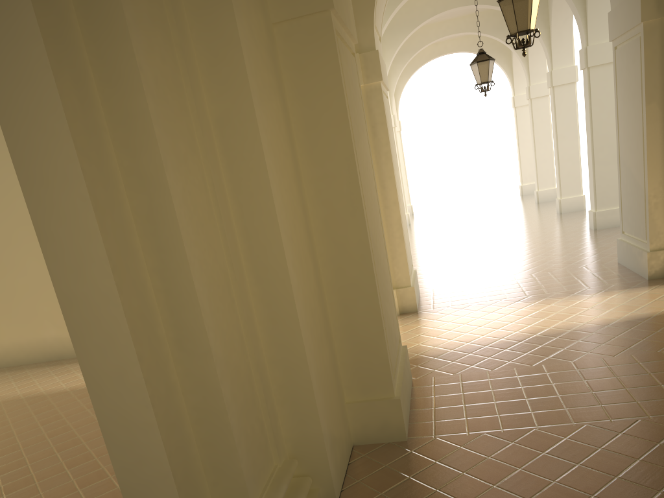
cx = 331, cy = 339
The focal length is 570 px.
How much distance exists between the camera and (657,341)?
6295 mm

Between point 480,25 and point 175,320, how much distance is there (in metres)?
20.0

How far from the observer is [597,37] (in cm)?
1224

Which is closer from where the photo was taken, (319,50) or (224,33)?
(224,33)

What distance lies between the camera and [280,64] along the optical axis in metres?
4.39

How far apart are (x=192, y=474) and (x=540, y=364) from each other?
14.1 ft

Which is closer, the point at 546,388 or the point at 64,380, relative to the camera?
the point at 546,388

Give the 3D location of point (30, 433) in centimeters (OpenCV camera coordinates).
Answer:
(-384, 119, 722)

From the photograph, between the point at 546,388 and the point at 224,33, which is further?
the point at 546,388

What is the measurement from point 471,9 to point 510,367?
654 inches

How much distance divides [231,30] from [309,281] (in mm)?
1779

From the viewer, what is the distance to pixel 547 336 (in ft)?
23.2

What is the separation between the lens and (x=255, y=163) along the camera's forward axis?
3681 mm

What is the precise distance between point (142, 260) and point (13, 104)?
0.94 meters

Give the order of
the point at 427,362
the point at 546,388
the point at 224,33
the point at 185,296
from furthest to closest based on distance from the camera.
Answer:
the point at 427,362, the point at 546,388, the point at 224,33, the point at 185,296

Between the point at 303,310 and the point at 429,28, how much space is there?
1896 centimetres

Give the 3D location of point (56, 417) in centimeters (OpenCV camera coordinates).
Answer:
(-370, 105, 761)

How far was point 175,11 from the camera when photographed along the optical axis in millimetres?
3318

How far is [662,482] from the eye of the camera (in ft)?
12.8

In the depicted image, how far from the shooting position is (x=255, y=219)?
12.5ft

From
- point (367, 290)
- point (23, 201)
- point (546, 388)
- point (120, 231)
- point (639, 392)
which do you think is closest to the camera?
point (120, 231)

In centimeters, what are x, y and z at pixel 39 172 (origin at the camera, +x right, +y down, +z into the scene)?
(-142, -81, 276)

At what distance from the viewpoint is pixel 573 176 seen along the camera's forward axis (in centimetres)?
1667
